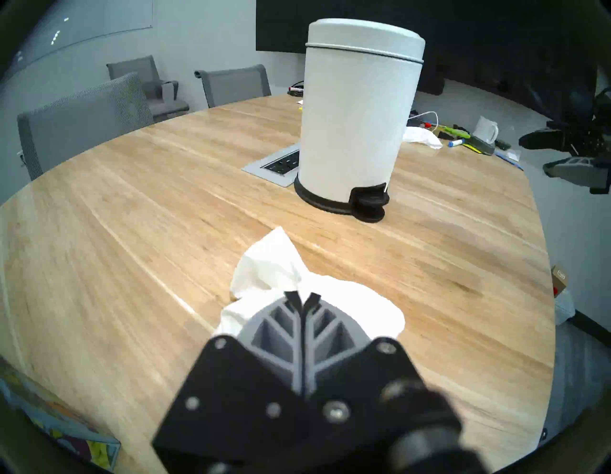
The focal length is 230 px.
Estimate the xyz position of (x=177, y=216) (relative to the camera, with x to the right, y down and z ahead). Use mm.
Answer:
(-200, -30, 355)

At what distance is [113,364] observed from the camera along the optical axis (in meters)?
0.184

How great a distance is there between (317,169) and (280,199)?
8.6 centimetres

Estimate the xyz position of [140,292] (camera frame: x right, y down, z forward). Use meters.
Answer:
(-0.190, 0.066, 0.248)

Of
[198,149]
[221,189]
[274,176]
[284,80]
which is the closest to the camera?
[221,189]

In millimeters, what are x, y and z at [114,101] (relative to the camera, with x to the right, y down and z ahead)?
(-618, -436, 623)

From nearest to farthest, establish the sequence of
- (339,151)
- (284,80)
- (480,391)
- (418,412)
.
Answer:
1. (418,412)
2. (480,391)
3. (339,151)
4. (284,80)

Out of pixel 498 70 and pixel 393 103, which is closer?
pixel 393 103

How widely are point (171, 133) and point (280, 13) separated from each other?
37.49 inches

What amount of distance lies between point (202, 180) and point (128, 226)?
0.164 meters

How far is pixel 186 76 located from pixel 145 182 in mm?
2004

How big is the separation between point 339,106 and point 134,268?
1.109ft

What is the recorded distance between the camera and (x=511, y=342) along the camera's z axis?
0.753 feet

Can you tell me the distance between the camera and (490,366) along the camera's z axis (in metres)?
0.209

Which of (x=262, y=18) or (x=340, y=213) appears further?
(x=262, y=18)

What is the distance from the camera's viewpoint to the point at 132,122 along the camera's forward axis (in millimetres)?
692

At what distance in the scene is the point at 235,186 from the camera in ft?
1.422

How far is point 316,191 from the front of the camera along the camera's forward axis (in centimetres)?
39.1

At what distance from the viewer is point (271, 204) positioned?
397mm

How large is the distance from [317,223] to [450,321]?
0.223 metres

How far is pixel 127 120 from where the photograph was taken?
67.7 cm

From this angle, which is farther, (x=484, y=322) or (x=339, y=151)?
(x=339, y=151)

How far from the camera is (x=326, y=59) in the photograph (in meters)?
0.270
